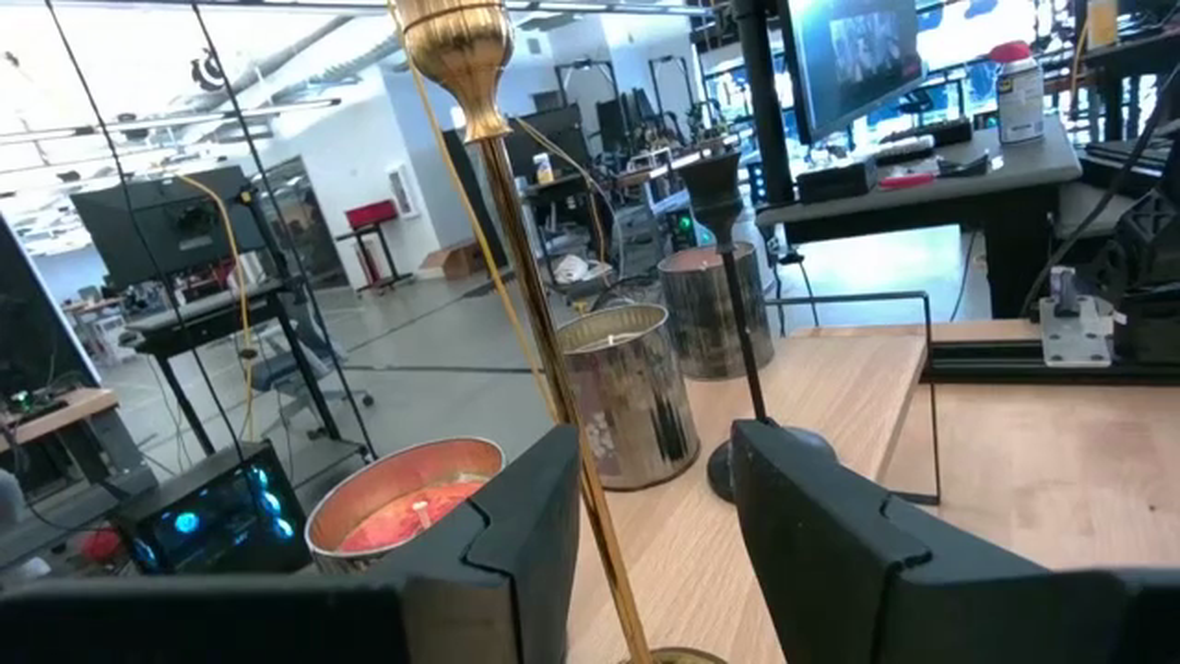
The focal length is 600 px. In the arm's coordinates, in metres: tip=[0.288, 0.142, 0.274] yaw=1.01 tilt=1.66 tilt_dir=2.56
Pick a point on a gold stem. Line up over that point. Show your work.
Gold stem: pixel (550, 347)
Spot straight below the gripper: below the image
Error right in the image ≈ -0.020 m
Error up in the image ≈ 0.045 m
Image right, in the arm's axes = (cos(yaw), sin(yaw)) = (cos(1.01), sin(1.01)) = (0.532, 0.847)
Image up, in the arm's axes = (-sin(yaw), cos(yaw)) = (-0.847, 0.532)
Move = error right · image right + error up · image up = -0.020 · (0.532, 0.847) + 0.045 · (-0.847, 0.532) = (-0.049, 0.007) m
Goal = tip + move = (0.288, 0.142) + (-0.049, 0.007) = (0.239, 0.149) m
Distance to move = √((-0.049)² + 0.007²) = 0.049 m
Already lined up (within 0.02 m)? 0.049 ≥ 0.02, so no
